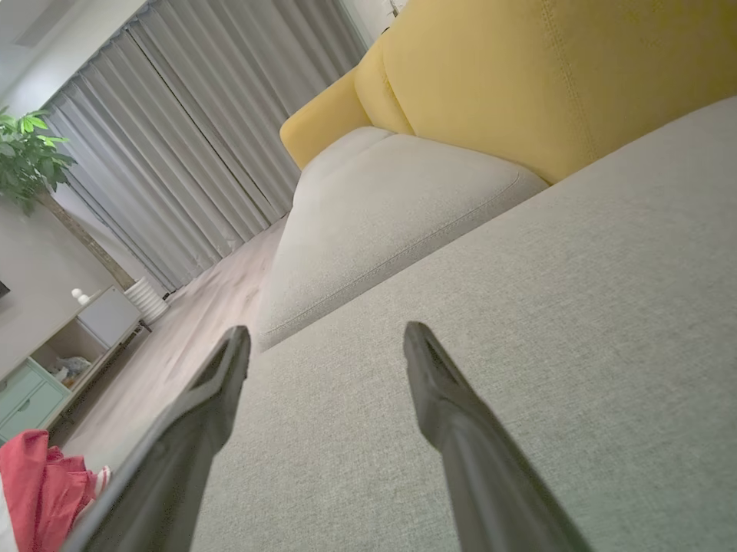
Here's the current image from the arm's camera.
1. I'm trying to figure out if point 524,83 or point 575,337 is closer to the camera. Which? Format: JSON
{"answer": "point 575,337"}
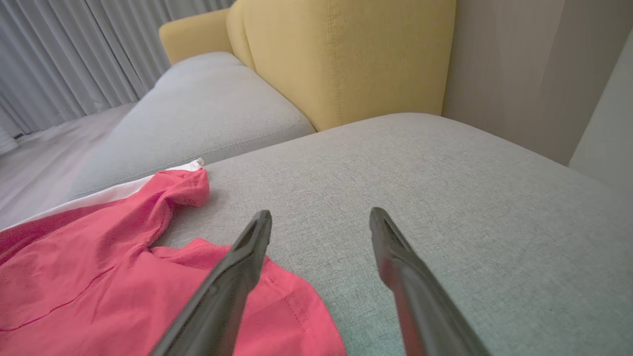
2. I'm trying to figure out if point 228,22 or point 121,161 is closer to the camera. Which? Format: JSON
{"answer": "point 121,161"}
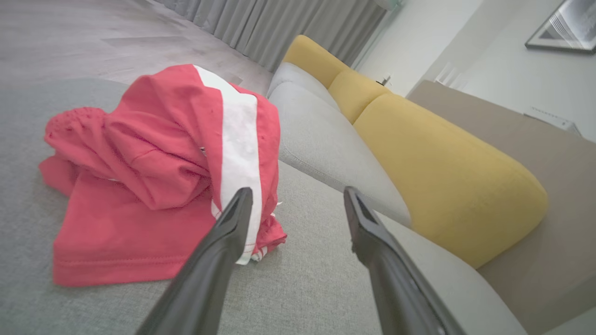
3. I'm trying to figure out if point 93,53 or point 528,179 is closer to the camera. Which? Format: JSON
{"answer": "point 528,179"}
